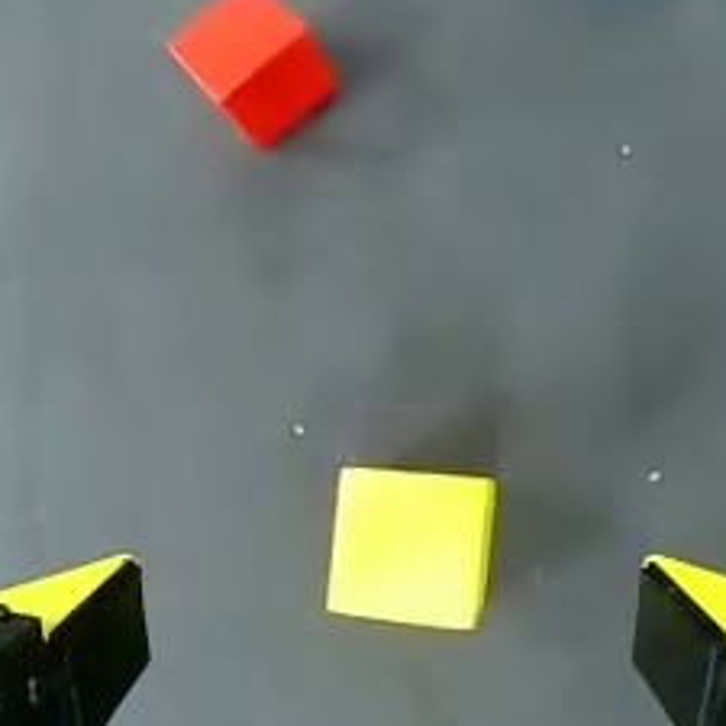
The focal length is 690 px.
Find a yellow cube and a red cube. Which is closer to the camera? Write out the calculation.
Yellow cube: at (411, 553), depth ≈ 12.6 cm
Red cube: at (246, 46), depth ≈ 16.0 cm
Comparison: 12.6 < 16.0
Closer: yellow cube
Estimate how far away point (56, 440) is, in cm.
18.1
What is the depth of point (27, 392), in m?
0.186
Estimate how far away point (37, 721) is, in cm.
6.2
